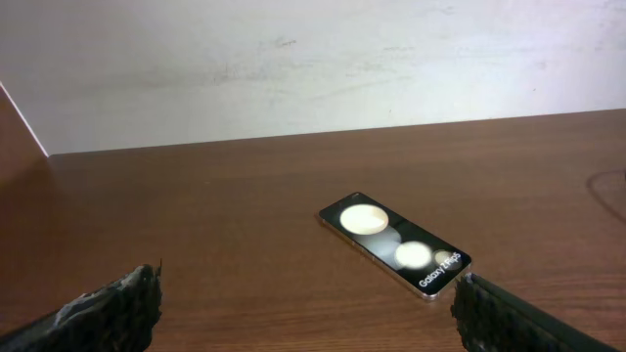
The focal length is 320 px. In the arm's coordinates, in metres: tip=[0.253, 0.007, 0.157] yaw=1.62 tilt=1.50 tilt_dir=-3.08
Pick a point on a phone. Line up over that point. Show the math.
Phone: at (393, 245)
Going straight down, the gripper lands: below the image
Offset right in the image: about 0.068 m
Offset up in the image: about 0.189 m
Image right, in the arm's axes = (cos(yaw), sin(yaw)) = (cos(1.62), sin(1.62)) = (-0.049, 0.999)
Image up, in the arm's axes = (-sin(yaw), cos(yaw)) = (-0.999, -0.049)
Move = offset right * image right + offset up * image up = 0.068 * (-0.049, 0.999) + 0.189 * (-0.999, -0.049) = (-0.192, 0.059) m
Goal = tip + move = (0.253, 0.007) + (-0.192, 0.059) = (0.061, 0.066) m
Distance to move = sqrt((-0.192)^2 + 0.059^2) = 0.201 m
Already lined up (within 0.02 m)? 0.201 >= 0.02, so no
